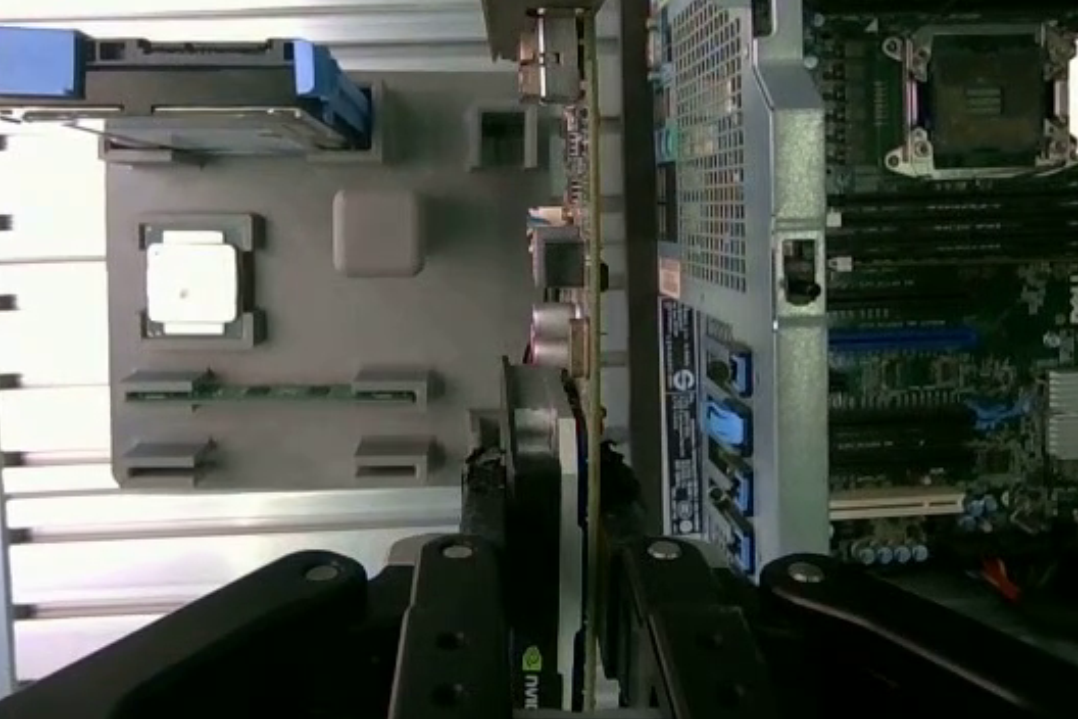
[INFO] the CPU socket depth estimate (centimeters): 39.5
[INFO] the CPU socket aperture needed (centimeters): 8.2
